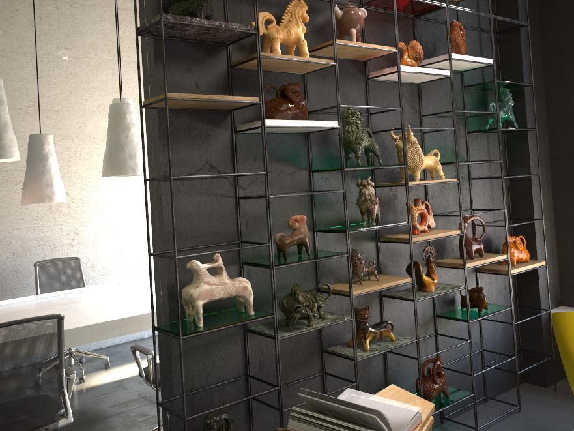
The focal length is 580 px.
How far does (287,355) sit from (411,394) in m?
0.68

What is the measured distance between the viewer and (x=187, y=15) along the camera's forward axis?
8.62 feet

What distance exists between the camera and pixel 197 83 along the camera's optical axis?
2.80 meters

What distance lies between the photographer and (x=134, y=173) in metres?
2.69

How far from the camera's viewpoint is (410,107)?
3.77 m

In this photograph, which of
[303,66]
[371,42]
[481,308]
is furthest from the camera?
[481,308]

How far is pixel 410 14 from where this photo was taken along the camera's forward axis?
375 cm

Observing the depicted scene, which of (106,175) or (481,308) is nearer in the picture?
(106,175)

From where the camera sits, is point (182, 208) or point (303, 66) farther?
point (303, 66)

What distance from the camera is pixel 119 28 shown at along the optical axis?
2.63 m

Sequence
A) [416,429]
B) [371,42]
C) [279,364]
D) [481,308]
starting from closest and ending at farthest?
[416,429] → [279,364] → [371,42] → [481,308]

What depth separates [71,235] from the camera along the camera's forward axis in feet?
8.28

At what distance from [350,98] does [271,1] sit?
0.75 meters

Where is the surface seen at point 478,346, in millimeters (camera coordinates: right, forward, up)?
(1377, 4202, -937)

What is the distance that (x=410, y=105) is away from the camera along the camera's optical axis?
3.76 metres

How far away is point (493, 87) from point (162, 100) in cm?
276

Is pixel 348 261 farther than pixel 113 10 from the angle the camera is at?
Yes

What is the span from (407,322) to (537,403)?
126 centimetres

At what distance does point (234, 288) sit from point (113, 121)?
3.10 feet

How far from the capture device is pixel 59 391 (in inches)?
98.9

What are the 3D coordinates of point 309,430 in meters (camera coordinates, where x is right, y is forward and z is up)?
(0.10, 2.46, -0.88)

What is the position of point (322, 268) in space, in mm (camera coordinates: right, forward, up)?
(200, 3301, -297)

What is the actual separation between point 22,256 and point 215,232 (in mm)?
869
